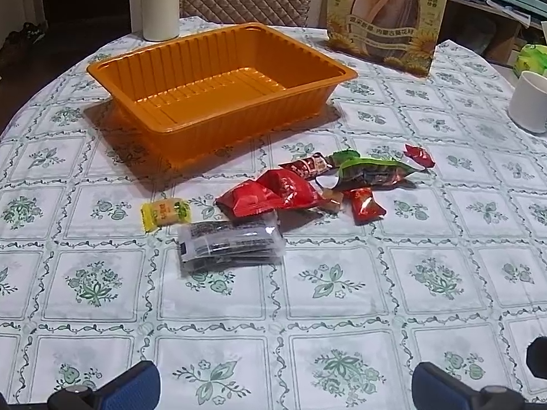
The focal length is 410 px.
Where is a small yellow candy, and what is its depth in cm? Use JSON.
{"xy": [169, 211], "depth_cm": 36.2}
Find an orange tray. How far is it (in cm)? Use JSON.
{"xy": [206, 92], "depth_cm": 51.3}
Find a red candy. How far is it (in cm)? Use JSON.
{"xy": [418, 154], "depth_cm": 45.1}
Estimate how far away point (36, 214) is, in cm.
35.7
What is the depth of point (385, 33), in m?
0.59
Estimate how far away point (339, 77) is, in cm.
44.9
